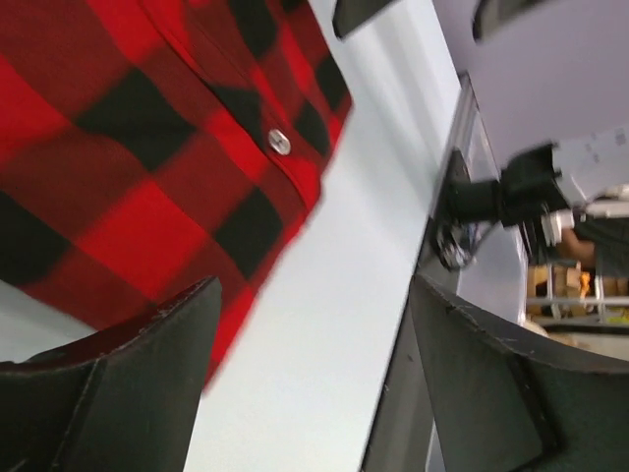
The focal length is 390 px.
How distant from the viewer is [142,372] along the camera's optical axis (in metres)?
0.083

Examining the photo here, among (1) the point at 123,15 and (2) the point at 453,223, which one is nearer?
(1) the point at 123,15

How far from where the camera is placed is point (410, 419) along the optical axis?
0.394 metres

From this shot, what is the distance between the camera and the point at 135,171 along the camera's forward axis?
0.175 meters

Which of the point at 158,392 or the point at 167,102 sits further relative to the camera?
the point at 167,102

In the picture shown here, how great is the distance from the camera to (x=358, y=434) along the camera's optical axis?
0.322 m

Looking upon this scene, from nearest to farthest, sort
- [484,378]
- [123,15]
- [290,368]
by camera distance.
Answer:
[484,378] → [123,15] → [290,368]

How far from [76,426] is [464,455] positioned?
8.7 centimetres

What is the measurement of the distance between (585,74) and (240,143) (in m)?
0.704

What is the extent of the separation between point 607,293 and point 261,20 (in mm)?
3862

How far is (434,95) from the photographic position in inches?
22.33

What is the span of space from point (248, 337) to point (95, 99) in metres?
0.151

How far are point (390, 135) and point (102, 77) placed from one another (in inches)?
12.57

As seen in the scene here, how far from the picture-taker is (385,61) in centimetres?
44.3

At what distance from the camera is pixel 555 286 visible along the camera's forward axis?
3.305 meters

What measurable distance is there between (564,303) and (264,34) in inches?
147.29

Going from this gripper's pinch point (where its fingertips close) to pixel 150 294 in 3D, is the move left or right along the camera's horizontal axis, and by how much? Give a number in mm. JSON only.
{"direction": "left", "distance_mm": 74}

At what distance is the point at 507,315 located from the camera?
0.783 meters

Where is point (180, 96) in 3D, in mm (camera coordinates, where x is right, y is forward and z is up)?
(-72, 198, 70)

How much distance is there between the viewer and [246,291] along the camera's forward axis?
0.687ft

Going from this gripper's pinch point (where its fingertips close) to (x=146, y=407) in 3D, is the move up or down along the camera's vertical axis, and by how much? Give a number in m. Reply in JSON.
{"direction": "down", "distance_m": 0.022}

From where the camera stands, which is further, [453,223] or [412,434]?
[453,223]

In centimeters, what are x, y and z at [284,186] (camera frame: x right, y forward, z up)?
(-2.1, 23.3, 2.8)

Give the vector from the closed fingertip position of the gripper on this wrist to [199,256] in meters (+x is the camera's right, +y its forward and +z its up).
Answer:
(-0.057, 0.038, 0.006)

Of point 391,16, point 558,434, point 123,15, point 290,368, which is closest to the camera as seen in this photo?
point 558,434

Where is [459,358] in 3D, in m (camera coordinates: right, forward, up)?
(0.036, 0.098, -0.032)

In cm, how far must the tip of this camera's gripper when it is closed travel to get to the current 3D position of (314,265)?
14.9
